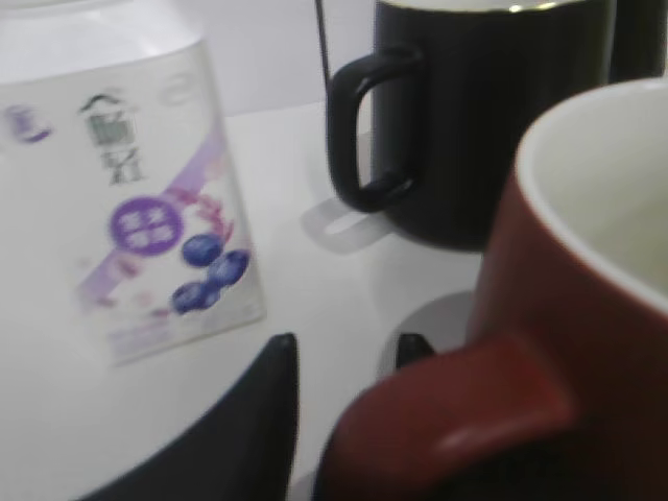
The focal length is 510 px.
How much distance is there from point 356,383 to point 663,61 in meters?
0.221

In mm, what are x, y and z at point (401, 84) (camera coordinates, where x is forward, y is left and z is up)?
(170, -22, 49)

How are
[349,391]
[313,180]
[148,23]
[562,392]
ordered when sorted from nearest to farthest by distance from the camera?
1. [562,392]
2. [148,23]
3. [349,391]
4. [313,180]

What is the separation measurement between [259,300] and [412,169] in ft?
0.231

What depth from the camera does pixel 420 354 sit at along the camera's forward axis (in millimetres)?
103

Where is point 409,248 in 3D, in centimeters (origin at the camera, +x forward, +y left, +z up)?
(19.3, -2.8, -0.6)

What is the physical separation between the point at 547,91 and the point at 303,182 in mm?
119

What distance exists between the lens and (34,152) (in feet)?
0.402

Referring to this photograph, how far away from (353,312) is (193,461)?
103 millimetres

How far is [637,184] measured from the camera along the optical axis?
0.337ft

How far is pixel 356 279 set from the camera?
18.2 cm

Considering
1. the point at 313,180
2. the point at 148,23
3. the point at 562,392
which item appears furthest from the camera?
the point at 313,180

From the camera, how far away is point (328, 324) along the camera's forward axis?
16.6 cm

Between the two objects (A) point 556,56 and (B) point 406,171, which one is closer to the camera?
(A) point 556,56

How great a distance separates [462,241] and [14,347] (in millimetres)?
158

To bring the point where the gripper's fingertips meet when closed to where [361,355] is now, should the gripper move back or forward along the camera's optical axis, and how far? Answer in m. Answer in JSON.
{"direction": "forward", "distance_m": 0.034}

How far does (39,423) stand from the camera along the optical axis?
14.7 centimetres

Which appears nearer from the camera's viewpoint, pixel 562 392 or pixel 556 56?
pixel 562 392

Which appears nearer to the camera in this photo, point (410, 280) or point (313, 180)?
point (410, 280)

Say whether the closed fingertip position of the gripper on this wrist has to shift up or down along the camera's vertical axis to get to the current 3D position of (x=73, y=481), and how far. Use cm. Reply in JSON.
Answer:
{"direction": "down", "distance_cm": 2.8}

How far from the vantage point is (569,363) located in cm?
6.5

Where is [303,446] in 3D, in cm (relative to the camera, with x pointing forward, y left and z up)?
(13.3, 0.8, -5.5)

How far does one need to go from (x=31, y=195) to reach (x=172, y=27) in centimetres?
5.4

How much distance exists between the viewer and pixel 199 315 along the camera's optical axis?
159 millimetres

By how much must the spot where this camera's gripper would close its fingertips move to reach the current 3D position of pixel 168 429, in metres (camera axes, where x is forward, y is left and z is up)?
(0.021, 0.048, -0.018)

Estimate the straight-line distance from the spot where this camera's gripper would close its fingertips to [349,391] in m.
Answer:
0.026

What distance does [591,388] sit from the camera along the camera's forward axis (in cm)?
6.4
